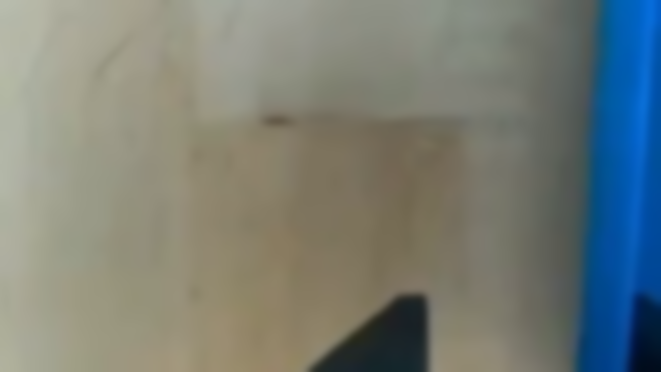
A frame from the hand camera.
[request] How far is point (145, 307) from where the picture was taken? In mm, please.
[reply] 141
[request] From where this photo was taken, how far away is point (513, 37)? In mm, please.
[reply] 137
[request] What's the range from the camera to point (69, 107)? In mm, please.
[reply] 141
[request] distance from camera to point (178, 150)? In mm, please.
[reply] 140
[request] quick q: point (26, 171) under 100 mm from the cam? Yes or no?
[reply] no
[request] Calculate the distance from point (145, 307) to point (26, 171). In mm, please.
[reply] 29
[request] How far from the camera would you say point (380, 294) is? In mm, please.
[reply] 139
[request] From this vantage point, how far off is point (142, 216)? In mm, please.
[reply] 141
